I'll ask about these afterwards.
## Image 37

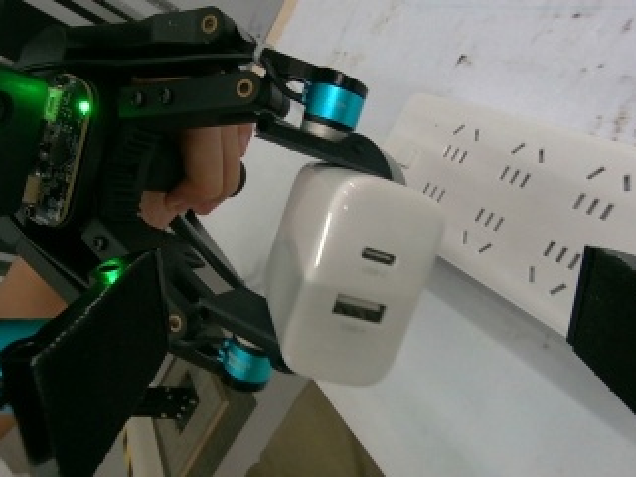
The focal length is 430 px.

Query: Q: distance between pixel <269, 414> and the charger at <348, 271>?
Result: ~65.1 inches
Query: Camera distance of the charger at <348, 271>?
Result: ~3.0 inches
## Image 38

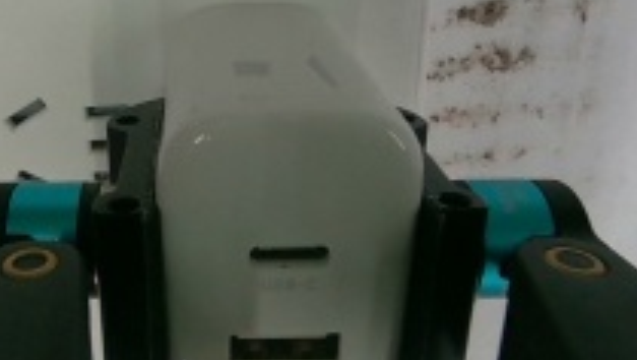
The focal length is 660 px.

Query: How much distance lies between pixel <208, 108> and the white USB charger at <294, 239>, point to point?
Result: ~0.7 inches
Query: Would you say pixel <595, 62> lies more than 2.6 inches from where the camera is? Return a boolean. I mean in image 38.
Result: true
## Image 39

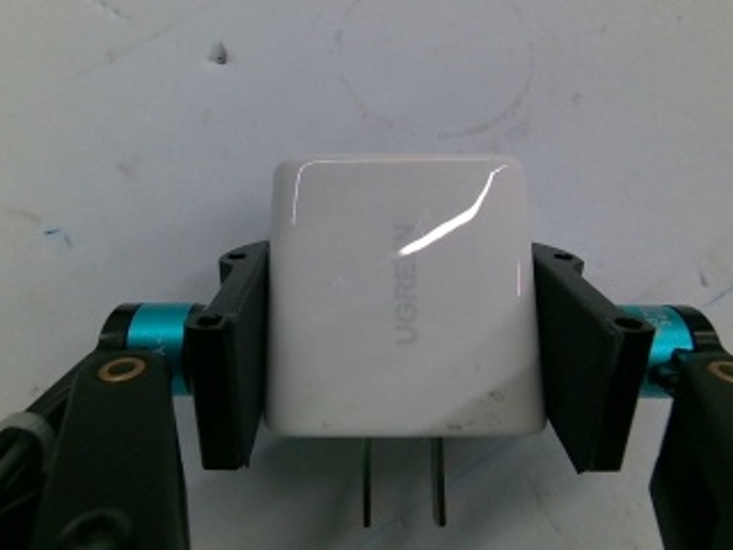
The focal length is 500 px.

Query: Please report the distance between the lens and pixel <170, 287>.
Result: ~4.3 inches
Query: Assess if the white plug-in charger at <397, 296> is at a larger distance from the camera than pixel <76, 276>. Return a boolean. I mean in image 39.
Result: false
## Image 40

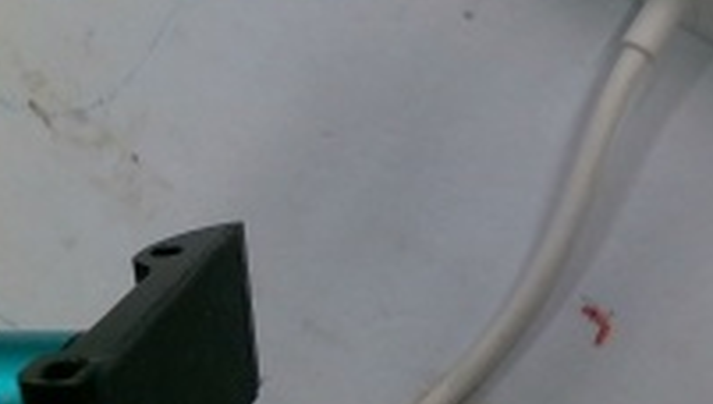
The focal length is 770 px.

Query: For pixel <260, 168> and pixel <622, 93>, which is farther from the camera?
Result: pixel <260, 168>
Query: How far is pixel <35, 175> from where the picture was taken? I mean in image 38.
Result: ~4.5 inches
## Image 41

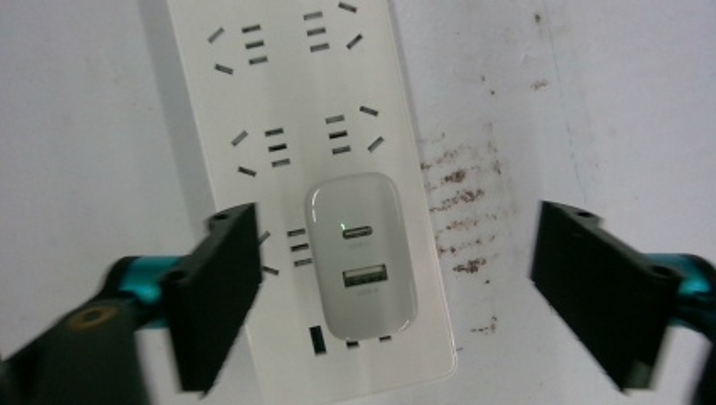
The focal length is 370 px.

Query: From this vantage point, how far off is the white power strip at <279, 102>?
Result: ~5.8 inches
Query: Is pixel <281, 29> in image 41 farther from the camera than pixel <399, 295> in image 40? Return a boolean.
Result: false
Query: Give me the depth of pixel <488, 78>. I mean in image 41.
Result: ~7.0 inches
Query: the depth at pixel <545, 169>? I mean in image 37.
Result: ~8.3 inches
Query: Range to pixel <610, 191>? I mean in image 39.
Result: ~4.7 inches
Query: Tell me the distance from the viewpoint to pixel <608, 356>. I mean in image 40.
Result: ~7.8 inches
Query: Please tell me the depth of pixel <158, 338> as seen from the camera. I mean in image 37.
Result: ~4.4 inches
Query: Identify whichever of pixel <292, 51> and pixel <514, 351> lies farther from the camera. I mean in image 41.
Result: pixel <514, 351>
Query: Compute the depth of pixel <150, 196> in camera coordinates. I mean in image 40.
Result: ~9.2 inches
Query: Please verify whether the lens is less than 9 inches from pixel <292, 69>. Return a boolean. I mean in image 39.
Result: true
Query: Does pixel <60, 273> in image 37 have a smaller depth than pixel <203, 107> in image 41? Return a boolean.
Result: true
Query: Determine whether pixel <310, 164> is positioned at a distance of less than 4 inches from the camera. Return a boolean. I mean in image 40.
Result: false
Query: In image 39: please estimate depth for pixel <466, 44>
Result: ~5.0 inches
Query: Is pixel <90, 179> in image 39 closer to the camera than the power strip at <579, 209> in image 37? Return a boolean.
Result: true
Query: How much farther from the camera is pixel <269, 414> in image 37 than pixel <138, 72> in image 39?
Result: 57.6 inches
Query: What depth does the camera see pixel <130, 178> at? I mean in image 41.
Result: ~7.0 inches
